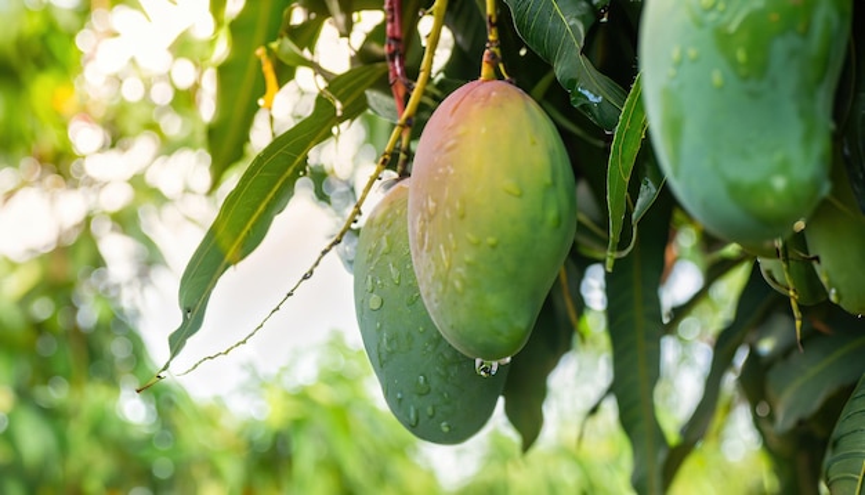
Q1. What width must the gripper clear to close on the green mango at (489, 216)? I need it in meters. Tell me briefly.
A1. Something like 0.065 metres.

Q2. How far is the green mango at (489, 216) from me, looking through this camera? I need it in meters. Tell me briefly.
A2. It's 0.605 metres away.

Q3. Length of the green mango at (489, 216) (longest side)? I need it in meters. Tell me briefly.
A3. I'd guess 0.109 metres.

